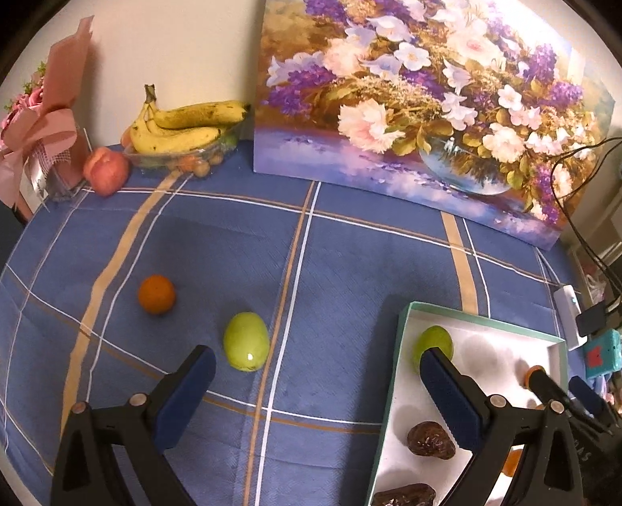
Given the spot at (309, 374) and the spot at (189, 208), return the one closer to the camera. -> the spot at (309, 374)
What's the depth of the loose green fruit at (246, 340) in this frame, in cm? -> roughly 18 centimetres
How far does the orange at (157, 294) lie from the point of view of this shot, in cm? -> roughly 20 centimetres
